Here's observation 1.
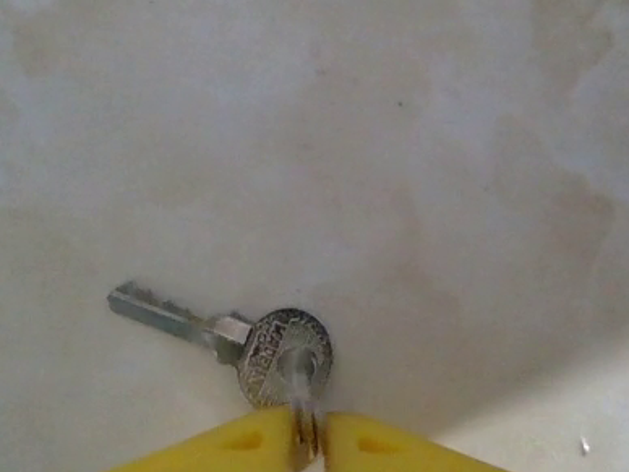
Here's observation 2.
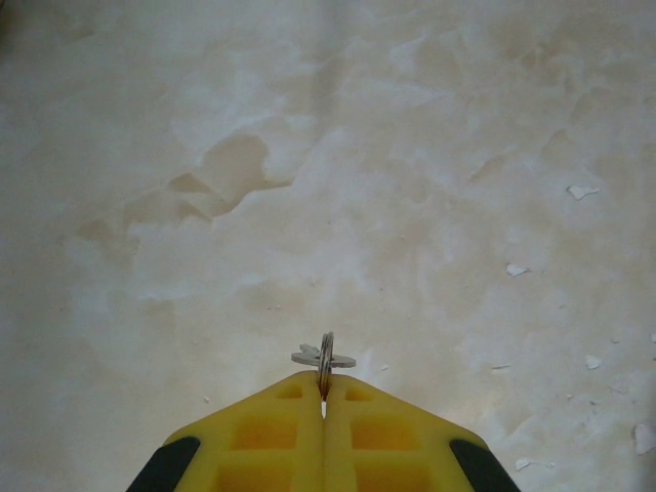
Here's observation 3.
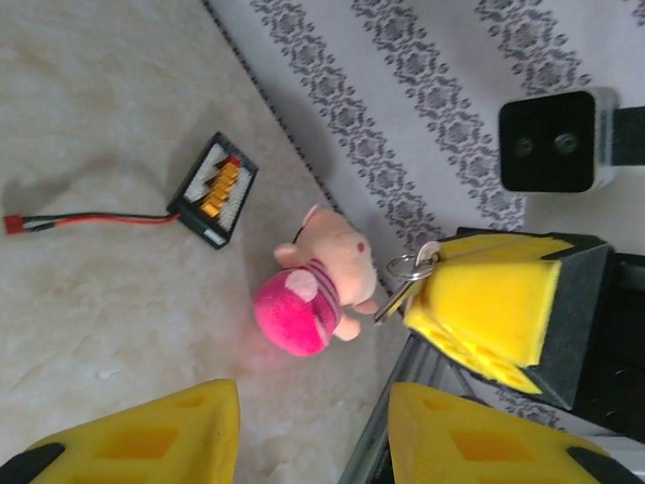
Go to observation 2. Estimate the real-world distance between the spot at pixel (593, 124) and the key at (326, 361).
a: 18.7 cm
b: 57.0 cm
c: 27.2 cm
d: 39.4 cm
a
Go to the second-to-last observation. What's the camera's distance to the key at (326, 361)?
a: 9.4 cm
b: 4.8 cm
a
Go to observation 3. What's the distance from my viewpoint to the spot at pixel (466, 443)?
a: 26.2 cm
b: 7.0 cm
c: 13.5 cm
b
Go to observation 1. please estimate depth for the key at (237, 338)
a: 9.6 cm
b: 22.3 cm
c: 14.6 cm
a
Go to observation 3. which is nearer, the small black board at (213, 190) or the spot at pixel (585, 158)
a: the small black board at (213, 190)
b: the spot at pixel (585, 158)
b
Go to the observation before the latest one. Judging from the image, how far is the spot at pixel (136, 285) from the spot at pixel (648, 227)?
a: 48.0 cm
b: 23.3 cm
b
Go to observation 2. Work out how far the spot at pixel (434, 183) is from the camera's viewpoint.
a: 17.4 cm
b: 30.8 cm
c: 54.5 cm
a
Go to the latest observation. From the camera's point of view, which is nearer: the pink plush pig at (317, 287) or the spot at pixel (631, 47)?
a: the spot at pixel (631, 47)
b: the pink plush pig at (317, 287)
b
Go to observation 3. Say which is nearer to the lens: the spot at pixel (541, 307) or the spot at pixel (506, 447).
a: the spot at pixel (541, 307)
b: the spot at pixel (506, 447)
b
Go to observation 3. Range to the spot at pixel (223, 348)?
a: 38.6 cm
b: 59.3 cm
a
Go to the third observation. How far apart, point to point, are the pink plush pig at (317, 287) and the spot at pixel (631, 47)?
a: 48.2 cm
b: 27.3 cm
a
